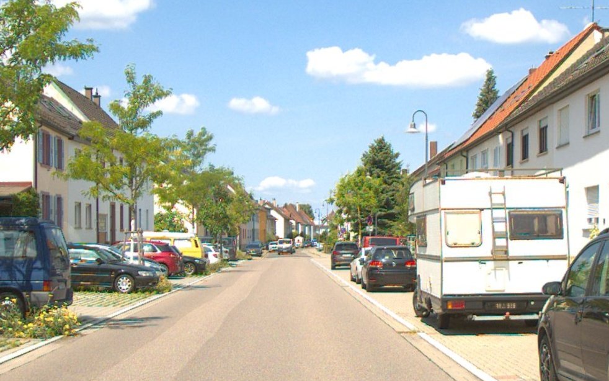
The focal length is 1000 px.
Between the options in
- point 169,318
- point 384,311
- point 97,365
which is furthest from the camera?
point 384,311

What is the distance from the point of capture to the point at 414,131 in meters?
44.9

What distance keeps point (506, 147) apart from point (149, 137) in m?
20.9

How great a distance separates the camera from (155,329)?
18641 millimetres

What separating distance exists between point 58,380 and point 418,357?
4.97 meters

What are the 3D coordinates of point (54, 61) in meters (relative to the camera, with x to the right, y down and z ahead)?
(-4.61, -2.25, 18.64)

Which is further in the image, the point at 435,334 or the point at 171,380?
the point at 435,334

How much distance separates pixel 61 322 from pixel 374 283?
17069 millimetres

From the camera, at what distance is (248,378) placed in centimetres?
1147

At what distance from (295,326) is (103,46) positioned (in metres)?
6.17

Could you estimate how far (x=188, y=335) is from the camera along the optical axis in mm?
17029

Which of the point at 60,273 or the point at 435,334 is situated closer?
the point at 435,334

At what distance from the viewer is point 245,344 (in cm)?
1539

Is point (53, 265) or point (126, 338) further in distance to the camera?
point (53, 265)

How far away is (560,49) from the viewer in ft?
174

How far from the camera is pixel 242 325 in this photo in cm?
1891

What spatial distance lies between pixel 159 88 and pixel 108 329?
51.2 ft

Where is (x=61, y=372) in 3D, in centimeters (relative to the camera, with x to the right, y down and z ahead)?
(-302, 216, 1235)

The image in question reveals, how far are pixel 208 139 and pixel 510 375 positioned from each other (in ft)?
143

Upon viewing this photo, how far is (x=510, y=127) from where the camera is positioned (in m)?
46.5

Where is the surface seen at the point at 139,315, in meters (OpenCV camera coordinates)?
(-3.70, 2.67, 22.30)

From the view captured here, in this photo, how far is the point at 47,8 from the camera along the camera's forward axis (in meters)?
17.4

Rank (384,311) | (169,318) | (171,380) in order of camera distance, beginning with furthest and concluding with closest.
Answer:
(384,311) → (169,318) → (171,380)
